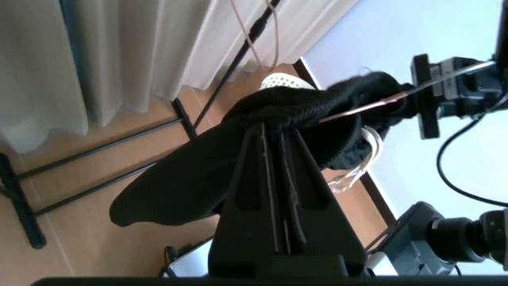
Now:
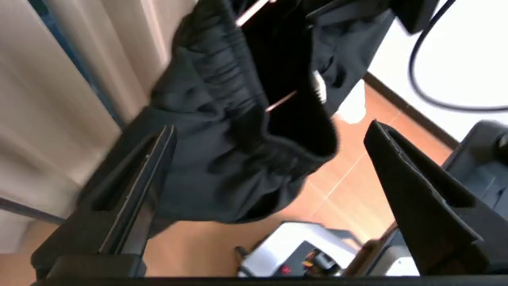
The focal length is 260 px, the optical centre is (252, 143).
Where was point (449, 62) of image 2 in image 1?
[398, 132]
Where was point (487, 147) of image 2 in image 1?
[423, 226]
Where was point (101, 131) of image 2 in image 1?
[56, 84]
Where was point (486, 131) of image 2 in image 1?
[425, 212]
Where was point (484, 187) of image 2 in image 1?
[412, 258]
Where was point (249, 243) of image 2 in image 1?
[179, 244]
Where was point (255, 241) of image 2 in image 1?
[184, 243]
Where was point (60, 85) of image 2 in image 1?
[30, 21]
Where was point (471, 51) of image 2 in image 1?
[416, 130]
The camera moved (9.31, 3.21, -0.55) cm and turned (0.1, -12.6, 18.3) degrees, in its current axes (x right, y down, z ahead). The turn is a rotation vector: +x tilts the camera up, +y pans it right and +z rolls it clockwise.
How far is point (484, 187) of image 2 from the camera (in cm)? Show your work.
Same point in image 1: (412, 258)
Lens distortion: small
Without the rotation = (412, 258) rotated by (-0.1, 12.6, -18.3) degrees = (541, 204)
Disparity in x = 541 - 484 = 57 px
Pixels from centre = 541 - 252 = 289 px
Depth = (focal length * move right - pixels from centre * move ahead) / disparity = (260 * 9.31 - 289 * (-0.55)) / 57 = (2420.6 - (-158.95)) / 57 = 2579.55 / 57 = 45.3 cm
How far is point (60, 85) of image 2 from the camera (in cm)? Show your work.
Same point in image 1: (30, 21)
Lens distortion: small
Without the rotation = (30, 21) rotated by (-0.1, 12.6, -18.3) degrees = (92, 96)
Disparity in x = 92 - 60 = 32 px
Pixels from centre = 92 - 252 = -160 px
Depth = (focal length * move right - pixels from centre * move ahead) / disparity = (260 * 9.31 - (-160) * (-0.55)) / 32 = (2420.6 - 88) / 32 = 2332.6 / 32 = 72.9 cm
